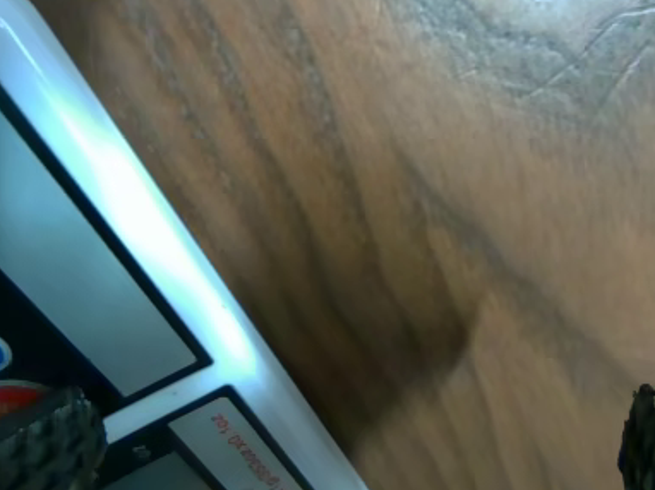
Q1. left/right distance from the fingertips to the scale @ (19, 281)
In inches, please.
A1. About 2.1 in to the left, I think.

